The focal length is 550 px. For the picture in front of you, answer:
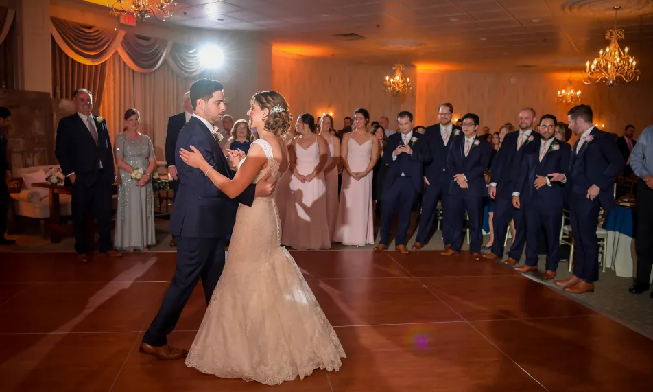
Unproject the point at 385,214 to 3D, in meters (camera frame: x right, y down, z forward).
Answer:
(0.75, 0.23, 6.98)

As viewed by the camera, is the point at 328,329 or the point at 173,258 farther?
the point at 173,258

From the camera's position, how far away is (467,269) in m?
6.03

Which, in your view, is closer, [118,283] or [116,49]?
[118,283]

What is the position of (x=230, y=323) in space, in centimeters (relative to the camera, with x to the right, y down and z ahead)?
(-54, 71, 308)

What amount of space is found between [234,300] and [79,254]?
11.6 ft

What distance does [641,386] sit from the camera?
324 cm

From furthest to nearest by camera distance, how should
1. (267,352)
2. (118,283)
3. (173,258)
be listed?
1. (173,258)
2. (118,283)
3. (267,352)

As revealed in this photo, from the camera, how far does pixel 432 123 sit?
18.7 meters

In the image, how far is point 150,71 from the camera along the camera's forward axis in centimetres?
1113

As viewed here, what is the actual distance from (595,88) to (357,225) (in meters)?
15.5

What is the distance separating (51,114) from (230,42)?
483 centimetres

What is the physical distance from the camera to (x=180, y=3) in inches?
368

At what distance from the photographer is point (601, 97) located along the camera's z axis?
19.4m

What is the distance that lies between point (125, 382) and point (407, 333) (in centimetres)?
195

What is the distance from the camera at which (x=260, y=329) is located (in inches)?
120

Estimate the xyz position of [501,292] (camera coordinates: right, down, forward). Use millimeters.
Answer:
(1631, 898, 5168)

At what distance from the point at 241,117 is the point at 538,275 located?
27.0 ft

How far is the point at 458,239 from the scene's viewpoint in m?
6.78

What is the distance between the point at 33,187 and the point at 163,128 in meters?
4.27

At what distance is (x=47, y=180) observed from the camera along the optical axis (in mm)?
7279

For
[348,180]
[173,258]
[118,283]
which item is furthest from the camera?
[348,180]
